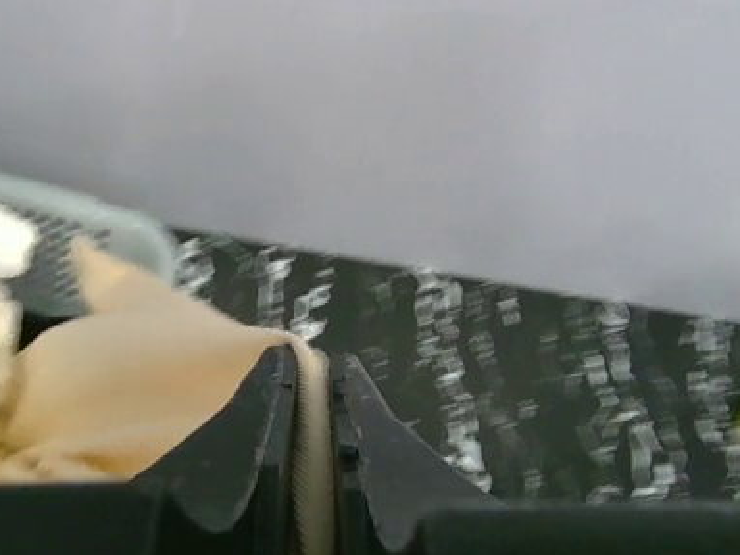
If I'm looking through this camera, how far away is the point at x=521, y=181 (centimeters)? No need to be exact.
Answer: approximately 60 cm
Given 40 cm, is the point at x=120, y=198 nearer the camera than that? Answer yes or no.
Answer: no
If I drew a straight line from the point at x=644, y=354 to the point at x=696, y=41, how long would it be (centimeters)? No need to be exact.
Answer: approximately 42 cm
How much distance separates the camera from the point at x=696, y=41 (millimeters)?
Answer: approximately 466 mm
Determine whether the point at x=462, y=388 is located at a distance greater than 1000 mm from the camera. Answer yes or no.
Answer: no
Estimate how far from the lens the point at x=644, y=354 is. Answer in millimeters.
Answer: approximately 810 mm
